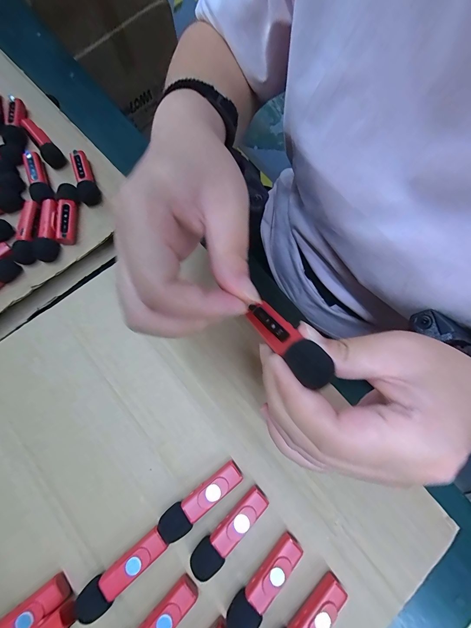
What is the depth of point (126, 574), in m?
0.181
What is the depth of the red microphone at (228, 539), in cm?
19.7
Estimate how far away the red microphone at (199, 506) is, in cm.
20.1
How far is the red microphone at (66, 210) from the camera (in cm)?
28.6
